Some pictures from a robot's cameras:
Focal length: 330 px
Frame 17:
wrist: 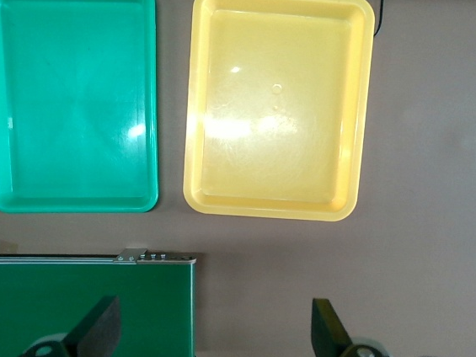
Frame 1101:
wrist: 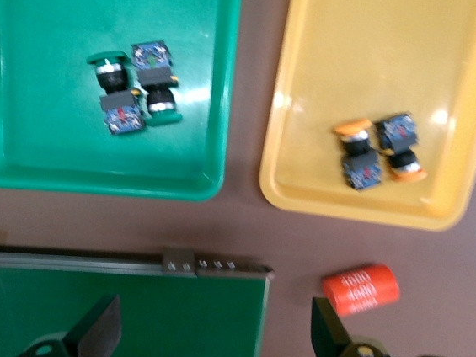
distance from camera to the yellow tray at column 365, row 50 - 37.8 centimetres
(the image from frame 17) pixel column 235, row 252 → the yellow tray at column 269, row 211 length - 9.0 centimetres
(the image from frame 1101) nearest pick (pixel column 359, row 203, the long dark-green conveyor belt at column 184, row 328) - the long dark-green conveyor belt at column 184, row 328
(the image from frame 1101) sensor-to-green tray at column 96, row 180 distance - 35.0 centimetres
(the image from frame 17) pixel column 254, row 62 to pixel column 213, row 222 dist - 25.6 centimetres
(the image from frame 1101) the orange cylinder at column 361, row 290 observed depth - 39.0 centimetres
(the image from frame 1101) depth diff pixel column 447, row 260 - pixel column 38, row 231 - 7.8 centimetres
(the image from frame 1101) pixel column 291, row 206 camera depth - 37.1 centimetres
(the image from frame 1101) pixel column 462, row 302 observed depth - 45.6 centimetres
